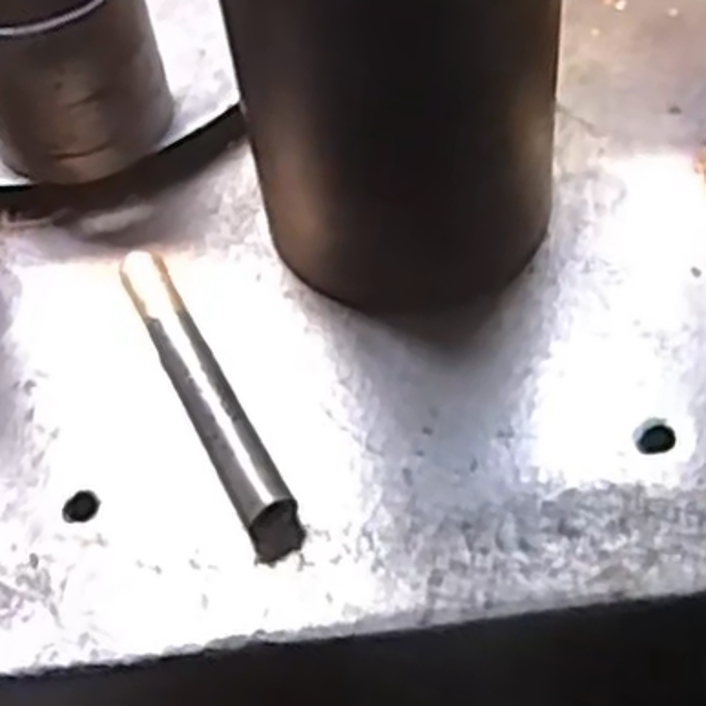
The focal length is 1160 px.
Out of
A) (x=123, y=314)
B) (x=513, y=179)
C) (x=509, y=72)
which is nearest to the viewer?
(x=509, y=72)

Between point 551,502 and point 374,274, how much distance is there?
0.392 feet

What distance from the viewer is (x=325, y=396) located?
477mm

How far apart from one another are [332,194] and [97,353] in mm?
127

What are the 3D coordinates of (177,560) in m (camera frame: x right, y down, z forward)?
(-0.065, 0.077, 0.446)

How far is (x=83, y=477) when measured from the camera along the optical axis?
470mm

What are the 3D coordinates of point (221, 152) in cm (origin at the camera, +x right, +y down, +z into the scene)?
(-6.4, -9.7, 55.8)

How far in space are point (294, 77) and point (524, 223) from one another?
4.93 inches

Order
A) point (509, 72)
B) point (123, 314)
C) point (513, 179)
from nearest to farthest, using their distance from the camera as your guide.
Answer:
point (509, 72), point (513, 179), point (123, 314)

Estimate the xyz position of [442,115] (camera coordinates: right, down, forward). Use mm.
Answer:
(33, -89, 427)

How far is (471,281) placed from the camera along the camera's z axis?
494 mm

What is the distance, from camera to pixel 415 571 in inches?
17.01

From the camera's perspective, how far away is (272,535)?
0.442 meters

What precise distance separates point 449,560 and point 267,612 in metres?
0.068

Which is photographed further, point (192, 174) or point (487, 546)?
point (192, 174)

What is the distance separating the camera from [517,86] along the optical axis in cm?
43.1

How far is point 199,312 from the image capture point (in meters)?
0.504

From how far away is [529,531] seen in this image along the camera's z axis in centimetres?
43.6

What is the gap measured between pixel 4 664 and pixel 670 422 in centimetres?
26.3

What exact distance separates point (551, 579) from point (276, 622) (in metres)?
0.100

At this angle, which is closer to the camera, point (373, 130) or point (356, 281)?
point (373, 130)

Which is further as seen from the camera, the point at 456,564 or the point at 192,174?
the point at 192,174

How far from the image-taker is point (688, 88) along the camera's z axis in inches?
22.03
